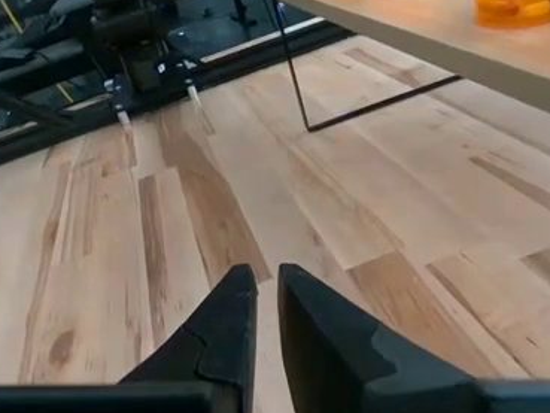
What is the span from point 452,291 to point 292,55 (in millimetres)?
511

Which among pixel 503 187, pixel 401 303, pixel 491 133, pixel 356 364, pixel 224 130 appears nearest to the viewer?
pixel 356 364

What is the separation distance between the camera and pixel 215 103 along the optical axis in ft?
2.097

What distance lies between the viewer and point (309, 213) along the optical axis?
1.250 ft

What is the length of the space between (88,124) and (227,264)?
427 mm

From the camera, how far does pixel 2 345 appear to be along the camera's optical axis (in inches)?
13.09

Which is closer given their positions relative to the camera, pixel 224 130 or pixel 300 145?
pixel 300 145

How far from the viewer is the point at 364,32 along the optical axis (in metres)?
0.276

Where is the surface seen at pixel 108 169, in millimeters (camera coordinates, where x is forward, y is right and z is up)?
(548, -196, 44)

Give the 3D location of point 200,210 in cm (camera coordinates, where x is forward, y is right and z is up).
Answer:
(42.4, -6.7, -0.4)

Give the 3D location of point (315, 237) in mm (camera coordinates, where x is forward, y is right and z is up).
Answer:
(355, 28, -22)

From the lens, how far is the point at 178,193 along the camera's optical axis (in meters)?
0.460

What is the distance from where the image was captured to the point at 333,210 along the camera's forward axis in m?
0.378

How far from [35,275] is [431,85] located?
431 millimetres

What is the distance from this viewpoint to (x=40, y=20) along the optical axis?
4.066 feet

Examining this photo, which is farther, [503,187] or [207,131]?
[207,131]

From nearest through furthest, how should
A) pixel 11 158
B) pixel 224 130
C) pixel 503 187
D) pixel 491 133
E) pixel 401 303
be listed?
pixel 401 303
pixel 503 187
pixel 491 133
pixel 224 130
pixel 11 158

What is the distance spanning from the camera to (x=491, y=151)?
0.395m

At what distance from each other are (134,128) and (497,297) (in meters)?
0.499

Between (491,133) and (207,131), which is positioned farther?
(207,131)

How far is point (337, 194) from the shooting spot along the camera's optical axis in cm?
39.4

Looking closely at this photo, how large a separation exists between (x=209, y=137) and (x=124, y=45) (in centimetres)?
22.4

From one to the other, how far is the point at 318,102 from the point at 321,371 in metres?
0.506
